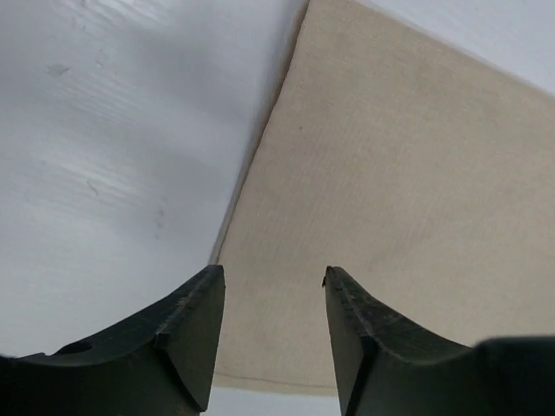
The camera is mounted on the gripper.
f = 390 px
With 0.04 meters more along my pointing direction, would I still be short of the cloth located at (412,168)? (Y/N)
Y
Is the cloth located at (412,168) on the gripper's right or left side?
right
